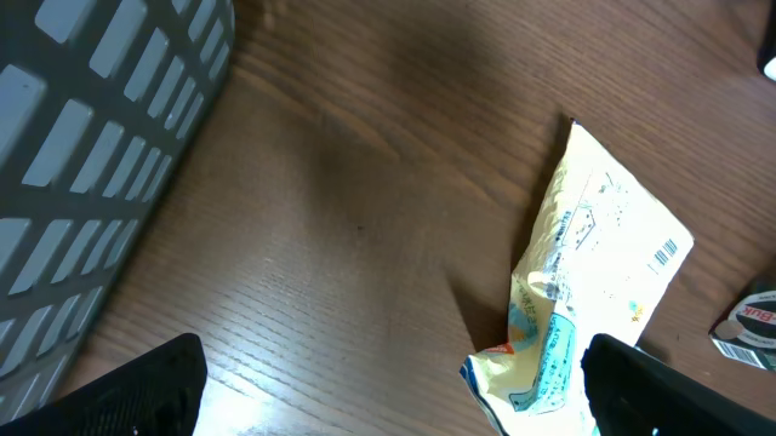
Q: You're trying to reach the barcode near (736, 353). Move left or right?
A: right
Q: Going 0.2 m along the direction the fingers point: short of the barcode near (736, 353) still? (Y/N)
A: N
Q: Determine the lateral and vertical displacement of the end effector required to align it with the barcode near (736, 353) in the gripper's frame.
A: 0.273 m to the right / 0.158 m down
